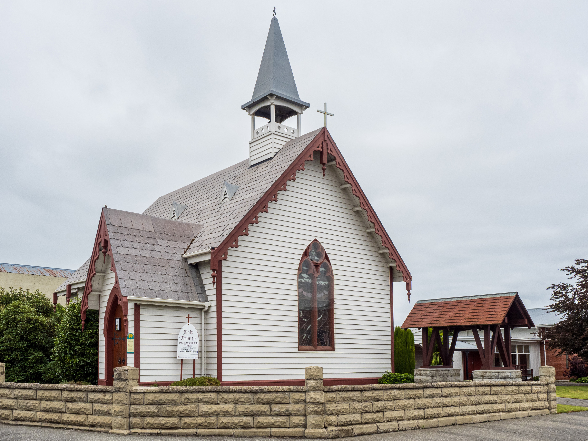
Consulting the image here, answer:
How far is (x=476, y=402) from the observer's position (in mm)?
16016

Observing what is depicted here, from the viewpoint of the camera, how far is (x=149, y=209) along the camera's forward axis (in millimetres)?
30453

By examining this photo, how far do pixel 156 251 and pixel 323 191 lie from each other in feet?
21.0

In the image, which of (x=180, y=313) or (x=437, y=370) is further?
(x=437, y=370)

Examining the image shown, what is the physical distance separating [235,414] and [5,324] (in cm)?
1517

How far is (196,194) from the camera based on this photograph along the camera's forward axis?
26.2 meters

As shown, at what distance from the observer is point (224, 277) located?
17297mm

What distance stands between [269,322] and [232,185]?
19.5ft

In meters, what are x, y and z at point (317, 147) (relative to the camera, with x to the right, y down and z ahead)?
(0.80, -2.53, 19.78)

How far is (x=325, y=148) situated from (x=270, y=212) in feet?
10.4

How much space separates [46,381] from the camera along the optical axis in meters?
22.5

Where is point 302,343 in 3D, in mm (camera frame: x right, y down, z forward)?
(291, 4101, 19000)

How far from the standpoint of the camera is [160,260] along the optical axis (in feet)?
58.3

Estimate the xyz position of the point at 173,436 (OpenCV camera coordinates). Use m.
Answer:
(-2.57, 4.62, 12.16)

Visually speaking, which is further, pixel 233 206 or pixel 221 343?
pixel 233 206

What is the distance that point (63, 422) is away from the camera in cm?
1328

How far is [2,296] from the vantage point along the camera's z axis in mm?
30141

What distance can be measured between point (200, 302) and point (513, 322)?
39.2ft

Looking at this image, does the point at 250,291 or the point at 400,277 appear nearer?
the point at 250,291

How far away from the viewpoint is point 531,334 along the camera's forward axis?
45.6 meters

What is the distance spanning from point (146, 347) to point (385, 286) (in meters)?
9.91
